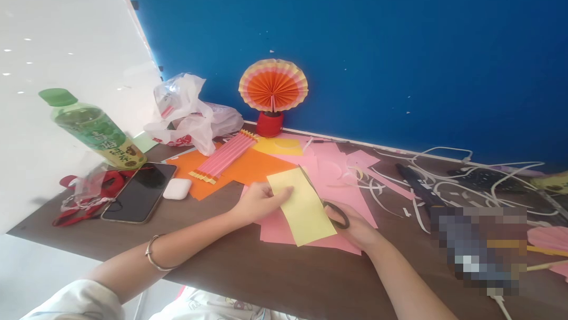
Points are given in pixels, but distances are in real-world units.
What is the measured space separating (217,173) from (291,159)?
0.622ft

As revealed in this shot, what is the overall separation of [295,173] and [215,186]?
174mm

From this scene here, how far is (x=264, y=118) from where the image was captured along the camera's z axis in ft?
1.43

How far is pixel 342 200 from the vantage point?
0.39 meters

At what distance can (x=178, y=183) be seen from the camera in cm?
30.8

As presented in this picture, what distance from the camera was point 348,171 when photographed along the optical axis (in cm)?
44.9

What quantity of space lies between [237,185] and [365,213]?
0.898ft

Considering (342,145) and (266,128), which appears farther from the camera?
(342,145)

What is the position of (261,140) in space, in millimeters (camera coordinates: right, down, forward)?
(-64, -73, 465)

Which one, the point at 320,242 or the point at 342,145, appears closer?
the point at 320,242

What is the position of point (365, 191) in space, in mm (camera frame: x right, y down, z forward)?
(179, 94, 419)

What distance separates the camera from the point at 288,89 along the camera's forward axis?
352 millimetres

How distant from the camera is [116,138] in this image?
9.73 inches

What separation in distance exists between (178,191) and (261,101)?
0.32 meters

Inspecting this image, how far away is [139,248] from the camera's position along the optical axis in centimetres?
19.5

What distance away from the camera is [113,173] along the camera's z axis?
286 millimetres

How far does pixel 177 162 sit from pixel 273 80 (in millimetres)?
315

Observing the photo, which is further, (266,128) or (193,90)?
(266,128)

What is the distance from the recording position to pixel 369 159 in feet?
1.66

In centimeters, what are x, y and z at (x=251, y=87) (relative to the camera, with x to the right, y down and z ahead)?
(-6.8, -20.2, 34.0)

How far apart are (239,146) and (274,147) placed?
0.10 meters

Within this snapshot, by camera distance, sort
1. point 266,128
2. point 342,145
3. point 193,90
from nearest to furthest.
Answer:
point 193,90, point 266,128, point 342,145

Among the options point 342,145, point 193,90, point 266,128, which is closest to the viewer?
point 193,90
